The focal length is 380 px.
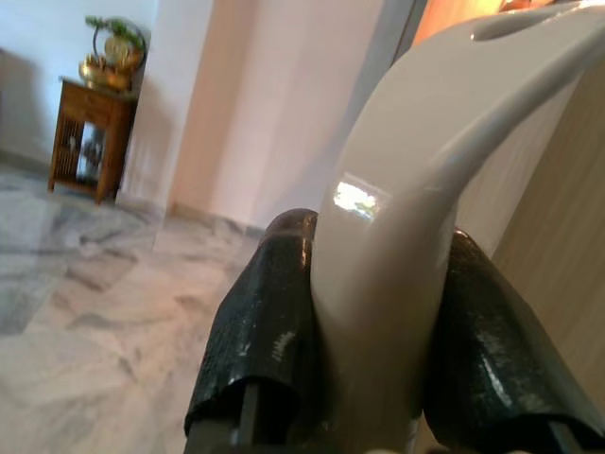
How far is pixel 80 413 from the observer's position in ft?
3.436

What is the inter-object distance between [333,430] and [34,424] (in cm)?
123.0

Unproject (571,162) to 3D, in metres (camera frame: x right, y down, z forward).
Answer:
(0.563, -0.123, 0.796)

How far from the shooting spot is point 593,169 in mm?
784

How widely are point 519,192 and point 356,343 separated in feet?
2.979

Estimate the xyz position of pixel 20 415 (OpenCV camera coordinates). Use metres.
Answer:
(-0.720, 0.497, 0.981)

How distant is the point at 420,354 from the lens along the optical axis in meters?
0.060

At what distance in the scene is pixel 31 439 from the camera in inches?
36.48

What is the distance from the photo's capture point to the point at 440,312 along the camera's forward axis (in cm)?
6.0

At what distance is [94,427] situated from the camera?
101.9 cm

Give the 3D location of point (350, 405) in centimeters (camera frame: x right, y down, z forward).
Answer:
(0.8, 3.0, 6.3)

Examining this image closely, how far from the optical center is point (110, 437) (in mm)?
1002

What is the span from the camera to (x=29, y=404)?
1024mm

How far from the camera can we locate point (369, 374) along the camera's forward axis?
60 mm
